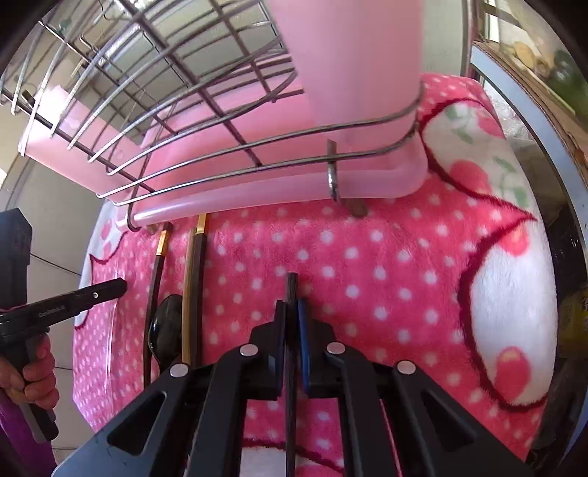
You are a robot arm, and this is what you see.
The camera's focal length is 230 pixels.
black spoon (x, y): (165, 330)
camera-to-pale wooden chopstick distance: 15 cm
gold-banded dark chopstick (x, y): (158, 272)
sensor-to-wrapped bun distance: Not visible
